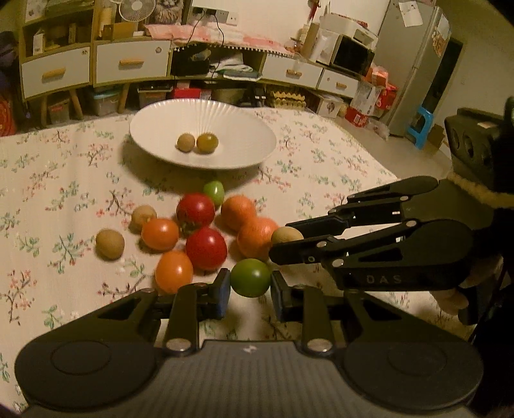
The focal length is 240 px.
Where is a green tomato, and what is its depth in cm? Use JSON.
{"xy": [251, 278], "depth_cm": 14.7}
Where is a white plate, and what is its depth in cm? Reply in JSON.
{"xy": [244, 129], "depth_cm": 36.9}
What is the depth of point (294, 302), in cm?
10.2
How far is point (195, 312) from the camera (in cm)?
8.0
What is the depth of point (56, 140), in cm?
27.7
